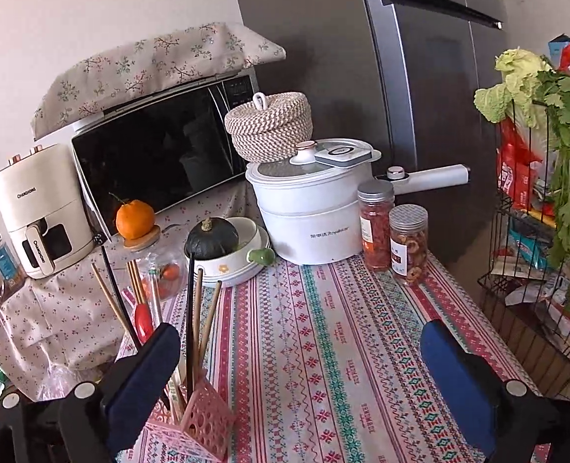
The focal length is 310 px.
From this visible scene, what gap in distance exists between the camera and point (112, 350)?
66.5cm

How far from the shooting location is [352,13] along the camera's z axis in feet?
1.787

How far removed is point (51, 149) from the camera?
1.794ft

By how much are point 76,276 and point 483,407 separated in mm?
795

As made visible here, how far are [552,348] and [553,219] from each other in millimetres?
234

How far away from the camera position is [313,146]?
524 mm

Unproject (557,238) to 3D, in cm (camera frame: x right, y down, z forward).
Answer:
(29.6, 0.4, 23.3)

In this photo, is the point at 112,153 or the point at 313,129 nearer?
the point at 112,153

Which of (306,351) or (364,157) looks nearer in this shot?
(306,351)

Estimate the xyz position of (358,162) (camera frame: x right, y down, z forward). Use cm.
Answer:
(10.9, -10.4, 43.7)

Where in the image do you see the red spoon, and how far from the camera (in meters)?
(142, 318), 0.282 meters

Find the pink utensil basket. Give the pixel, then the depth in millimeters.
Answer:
[203,424], 260 millimeters

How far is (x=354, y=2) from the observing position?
1.720 feet

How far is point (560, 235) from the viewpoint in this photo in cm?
21.5

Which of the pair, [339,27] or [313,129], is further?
[313,129]

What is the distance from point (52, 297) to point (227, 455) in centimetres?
59.3

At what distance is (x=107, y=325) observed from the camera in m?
0.663

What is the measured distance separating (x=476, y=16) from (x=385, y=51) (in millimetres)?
523

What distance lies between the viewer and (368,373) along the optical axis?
340 millimetres

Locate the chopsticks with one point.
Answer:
[208, 320]
